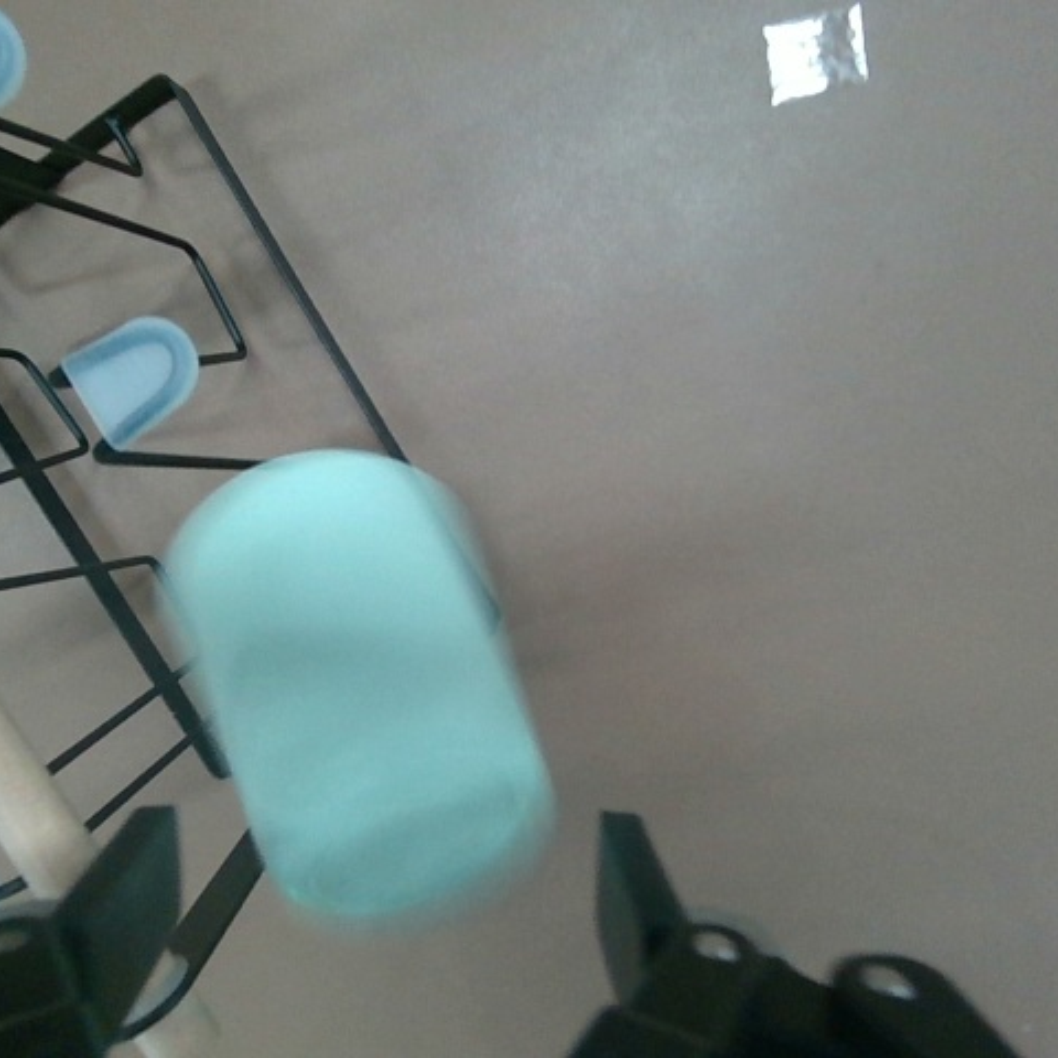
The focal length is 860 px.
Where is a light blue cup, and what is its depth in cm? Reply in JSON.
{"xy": [336, 611], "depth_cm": 18.2}
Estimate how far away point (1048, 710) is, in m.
0.302
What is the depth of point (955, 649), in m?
0.302
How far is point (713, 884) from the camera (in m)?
0.330
